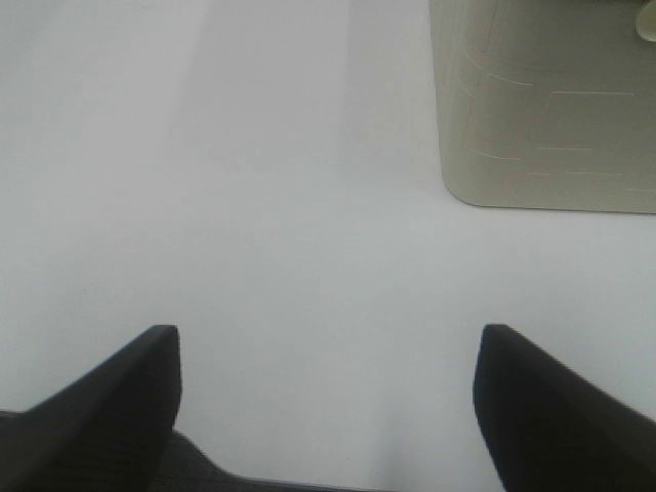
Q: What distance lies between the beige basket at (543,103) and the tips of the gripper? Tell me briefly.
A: My estimate: 256 millimetres.
